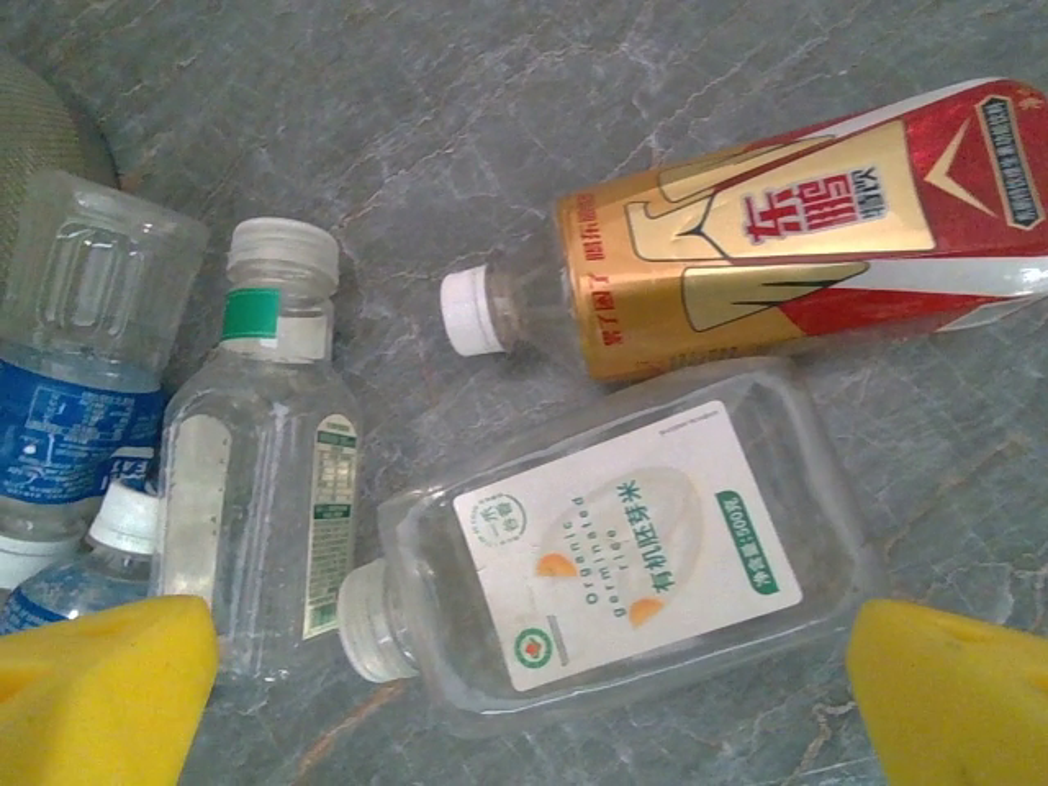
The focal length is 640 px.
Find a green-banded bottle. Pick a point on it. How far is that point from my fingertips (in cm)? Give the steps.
Where the fingertips would meet: pixel (533, 628), depth ~ 9.3 cm
Green-banded bottle: pixel (271, 460), depth ~ 21.0 cm
Forward = object depth - fingertip depth = 21.0 - 9.3 = 11.7 cm
Right of the fingertips ~ -8.6 cm
Down from the fingertips ~ -1.1 cm
Straight-line distance = sqrt(forward**2 + right**2 + down**2) = sqrt(11.7**2 + (-8.6)**2 + (-1.1)**2) = 14.6 cm
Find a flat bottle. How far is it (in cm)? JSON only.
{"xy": [623, 565], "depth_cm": 18.7}
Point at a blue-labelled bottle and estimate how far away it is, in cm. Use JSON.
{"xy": [74, 385], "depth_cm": 23.2}
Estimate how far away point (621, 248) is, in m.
0.187
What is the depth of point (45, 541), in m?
0.247
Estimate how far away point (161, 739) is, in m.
0.082
